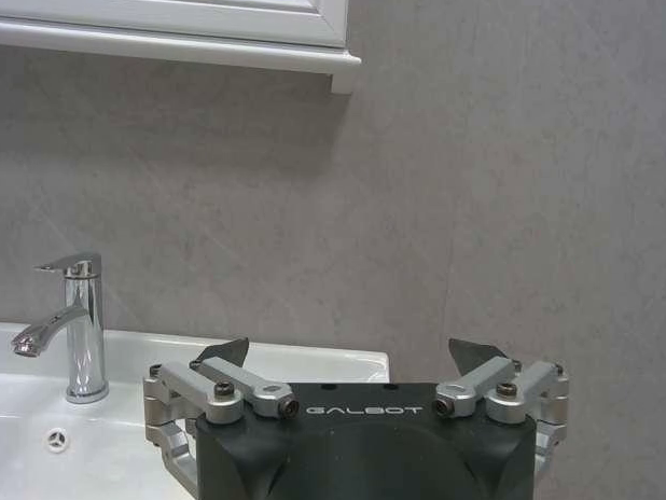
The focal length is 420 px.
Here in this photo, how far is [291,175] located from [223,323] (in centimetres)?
24.0

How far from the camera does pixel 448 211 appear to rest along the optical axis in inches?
24.04

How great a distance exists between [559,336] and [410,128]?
0.386 m

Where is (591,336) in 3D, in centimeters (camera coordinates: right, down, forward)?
(39.2, 13.2, 63.8)

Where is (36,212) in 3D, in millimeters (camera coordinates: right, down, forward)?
(-424, -53, 592)

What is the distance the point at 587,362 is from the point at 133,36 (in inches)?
29.88

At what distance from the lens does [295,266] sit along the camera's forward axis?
0.614 m

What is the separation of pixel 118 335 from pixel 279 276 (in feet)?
0.809

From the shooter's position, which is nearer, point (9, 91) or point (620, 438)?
point (9, 91)

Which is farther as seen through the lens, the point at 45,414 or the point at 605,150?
the point at 605,150

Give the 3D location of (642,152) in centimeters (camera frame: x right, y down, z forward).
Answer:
(44.7, -14.1, 60.6)

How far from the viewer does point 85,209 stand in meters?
0.594

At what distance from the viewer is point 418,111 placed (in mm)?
591

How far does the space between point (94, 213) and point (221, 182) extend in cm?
18.8

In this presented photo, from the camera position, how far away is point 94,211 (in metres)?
0.595

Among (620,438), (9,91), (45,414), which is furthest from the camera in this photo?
(620,438)

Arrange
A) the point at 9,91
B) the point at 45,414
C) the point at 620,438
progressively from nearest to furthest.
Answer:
the point at 45,414, the point at 9,91, the point at 620,438

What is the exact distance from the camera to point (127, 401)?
21.70 inches

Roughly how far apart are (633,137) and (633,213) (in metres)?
0.110

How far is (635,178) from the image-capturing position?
2.002ft

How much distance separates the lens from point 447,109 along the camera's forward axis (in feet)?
1.942

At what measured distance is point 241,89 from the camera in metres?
0.580

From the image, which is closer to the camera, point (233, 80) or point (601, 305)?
point (233, 80)
